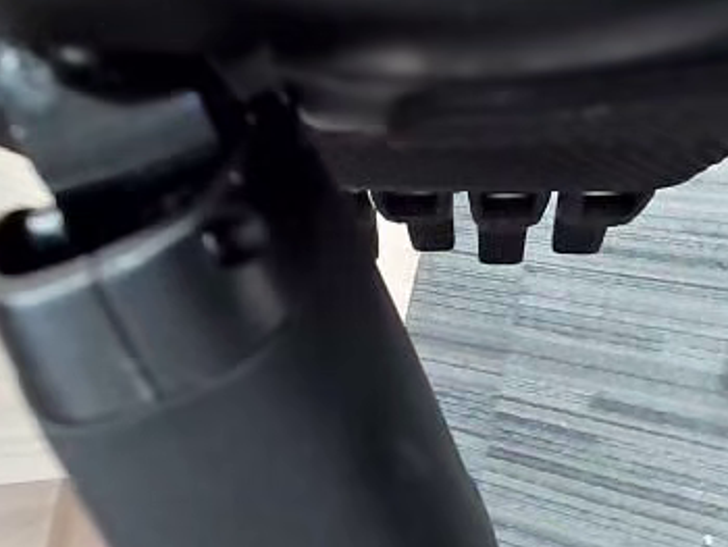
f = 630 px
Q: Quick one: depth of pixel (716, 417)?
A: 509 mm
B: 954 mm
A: A
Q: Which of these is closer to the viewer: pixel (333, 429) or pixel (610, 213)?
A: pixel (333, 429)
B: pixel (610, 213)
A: A
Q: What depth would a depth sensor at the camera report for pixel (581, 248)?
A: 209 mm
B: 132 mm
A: B
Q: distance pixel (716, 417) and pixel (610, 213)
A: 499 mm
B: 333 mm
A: A
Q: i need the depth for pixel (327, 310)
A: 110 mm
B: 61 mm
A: B
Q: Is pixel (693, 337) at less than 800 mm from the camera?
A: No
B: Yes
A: B
